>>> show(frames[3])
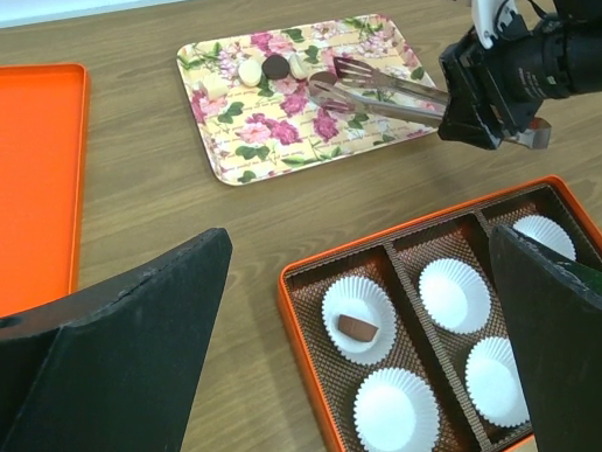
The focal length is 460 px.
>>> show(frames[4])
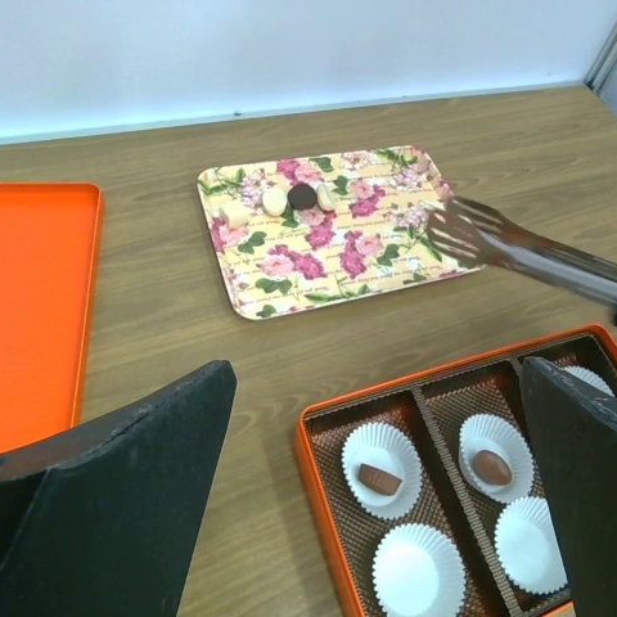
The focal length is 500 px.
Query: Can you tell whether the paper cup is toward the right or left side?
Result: Right
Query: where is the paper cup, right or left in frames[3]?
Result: Right
